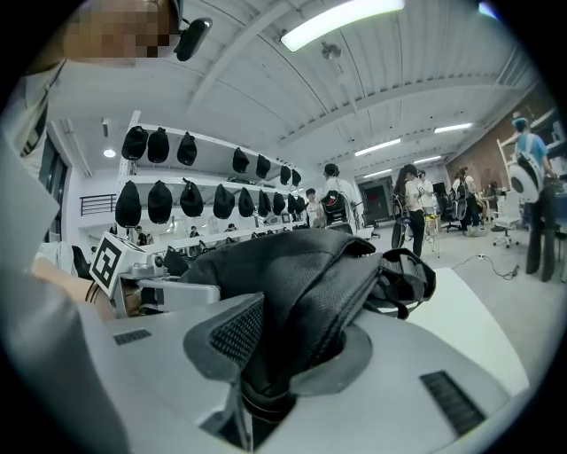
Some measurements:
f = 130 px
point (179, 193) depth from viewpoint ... 86 centimeters.
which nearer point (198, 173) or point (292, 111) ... Point (198, 173).
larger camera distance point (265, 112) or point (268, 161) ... Point (265, 112).
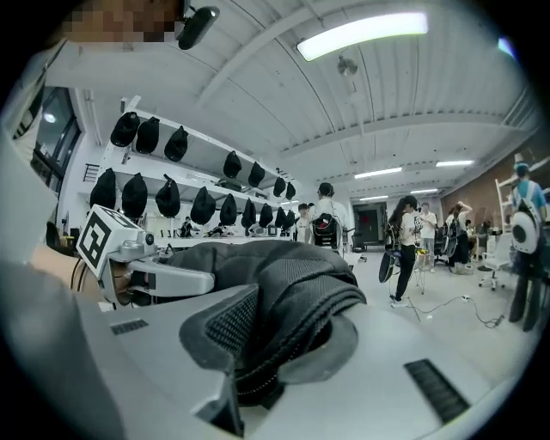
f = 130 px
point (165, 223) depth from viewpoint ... 498 centimeters.
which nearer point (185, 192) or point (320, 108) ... Point (185, 192).
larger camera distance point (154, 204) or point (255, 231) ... Point (154, 204).
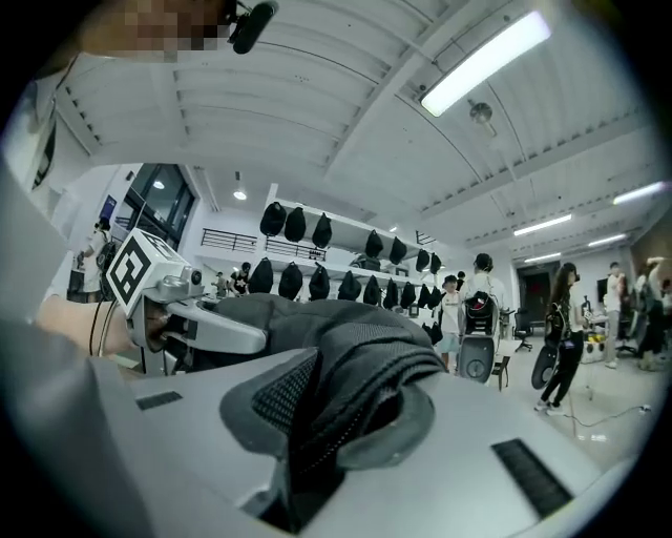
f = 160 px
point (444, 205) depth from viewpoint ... 223 centimeters.
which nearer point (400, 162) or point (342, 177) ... Point (400, 162).
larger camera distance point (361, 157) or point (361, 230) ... Point (361, 157).
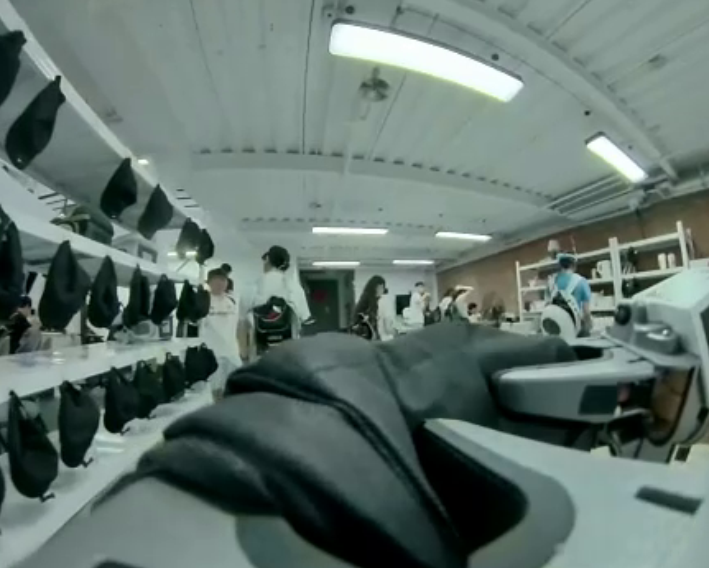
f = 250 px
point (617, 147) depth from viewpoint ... 132 centimeters.
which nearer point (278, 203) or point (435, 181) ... Point (435, 181).
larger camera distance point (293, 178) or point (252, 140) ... Point (293, 178).
